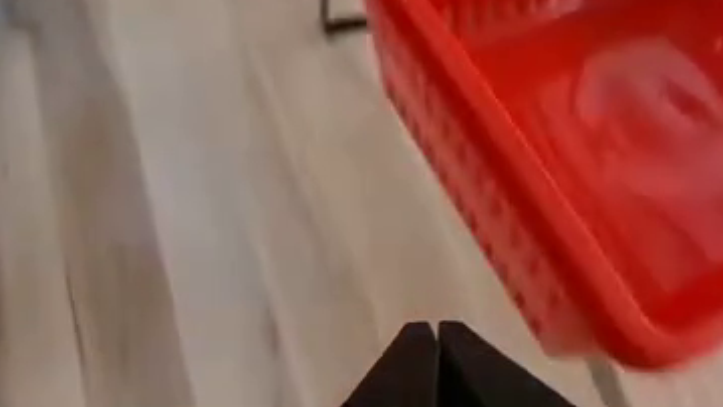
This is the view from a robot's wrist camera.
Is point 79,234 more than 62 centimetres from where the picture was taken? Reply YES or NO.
NO.

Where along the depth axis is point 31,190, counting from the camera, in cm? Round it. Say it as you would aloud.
Thirty-two centimetres.

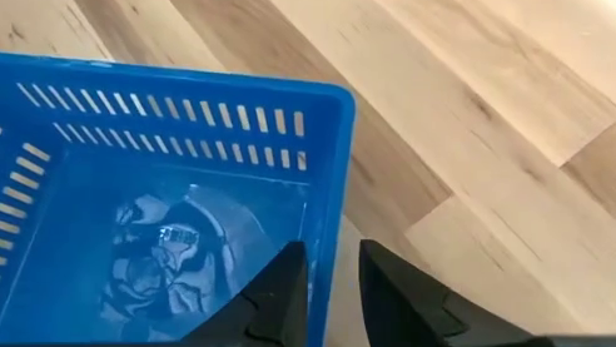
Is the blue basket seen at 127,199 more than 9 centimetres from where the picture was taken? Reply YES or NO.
YES.

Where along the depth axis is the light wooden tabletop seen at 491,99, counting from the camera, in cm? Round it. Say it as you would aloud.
Nineteen centimetres.

